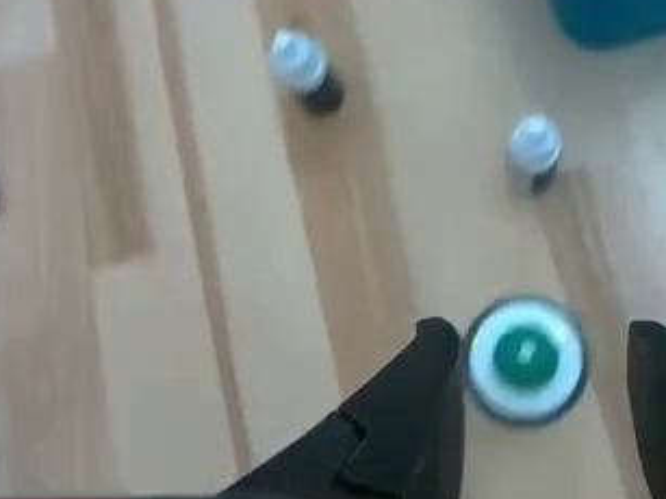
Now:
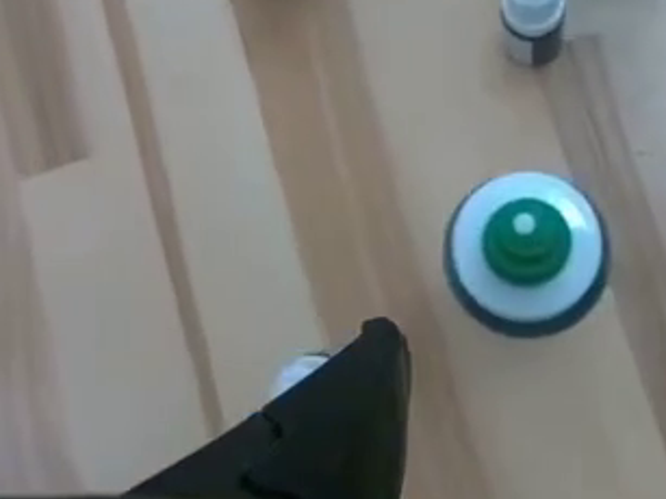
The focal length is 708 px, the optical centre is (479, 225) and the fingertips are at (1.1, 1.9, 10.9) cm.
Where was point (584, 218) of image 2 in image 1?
[569, 339]
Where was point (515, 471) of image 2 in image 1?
out of view
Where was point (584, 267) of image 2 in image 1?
[569, 376]
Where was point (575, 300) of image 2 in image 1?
[562, 400]
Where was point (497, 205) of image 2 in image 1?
[506, 329]
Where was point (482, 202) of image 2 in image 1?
[493, 325]
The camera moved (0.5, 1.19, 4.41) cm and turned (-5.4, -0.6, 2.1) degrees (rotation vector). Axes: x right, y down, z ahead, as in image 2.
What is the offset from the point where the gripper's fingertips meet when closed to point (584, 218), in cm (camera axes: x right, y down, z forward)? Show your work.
Match in image 1: (569, 339)
Lens distortion: small
With the camera's turn undone = (569, 339) rotated by (5.4, 0.6, -2.1) degrees = (578, 268)
Shift in y = 268 - 218 = 50 px
Pixels from centre = 268 - 225 = 43 px
Depth = (focal length * move down - pixels from centre * move ahead) / shift = (708 * 1.19 - 43 * 4.41) / 50 = (842.52 - 189.63) / 50 = 652.89 / 50 = 13.1 cm
Right of the camera = (x - centre x) * depth / focal length = (584 - 479) * 13.1 / 708 = 1.9 cm
Down from the camera = (y - centre y) * depth / focal length = (218 - 225) * 13.1 / 708 = -0.1 cm
From the fingertips = (right, down, depth) - fingertips = (1.9, -0.1, 13.1) - (1.1, 1.9, 10.9) = (0.8, -2.0, 2.2) cm
Between the fingers? no
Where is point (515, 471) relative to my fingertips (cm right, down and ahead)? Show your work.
Match in image 1: out of view, so can't triangulate
Estimated depth: about 21.6 cm
Right of the camera = (x - centre x) * depth / focal length = (515 - 479) * 21.6 / 708 = 1.1 cm
Down from the camera = (y - centre y) * depth / focal length = (471 - 225) * 21.6 / 708 = 7.5 cm
From the fingertips = (right, down, depth) - fingertips = (1.1, 7.5, 21.6) - (1.1, 1.9, 10.9) = (0.0, 5.6, 10.7) cm
Between the fingers? no
